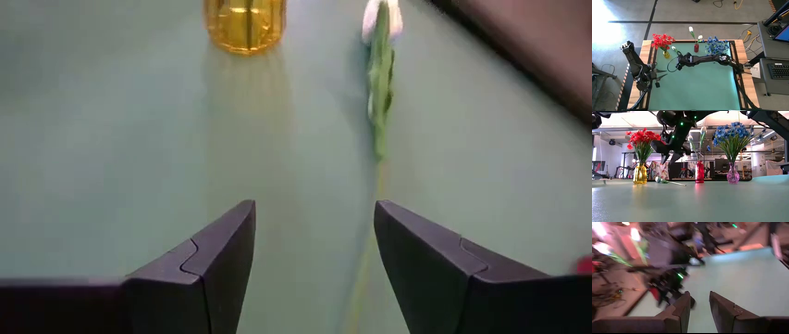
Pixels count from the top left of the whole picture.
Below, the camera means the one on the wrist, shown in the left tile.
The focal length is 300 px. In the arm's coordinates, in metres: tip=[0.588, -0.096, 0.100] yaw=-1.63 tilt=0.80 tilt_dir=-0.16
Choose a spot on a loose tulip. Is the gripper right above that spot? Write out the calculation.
Loose tulip: at (378, 85)
Where the gripper would land: (295, 255)
Offset right in the picture ≈ 0.065 m
Offset up in the picture ≈ 0.127 m
Picture right, in the arm's axes = (cos(yaw), sin(yaw)) = (cos(-1.63), sin(-1.63)) = (-0.059, -0.998)
Picture up, in the arm's axes = (-sin(yaw), cos(yaw)) = (0.998, -0.059)
Move = offset right × picture right + offset up × picture up = 0.065 × (-0.059, -0.998) + 0.127 × (0.998, -0.059) = (0.123, -0.072) m
Goal = tip + move = (0.588, -0.096) + (0.123, -0.072) = (0.711, -0.168) m
Distance to move = √(0.123² + (-0.072)²) = 0.143 m
Lined up (within 0.02 m)? 0.143 ≥ 0.02, so no
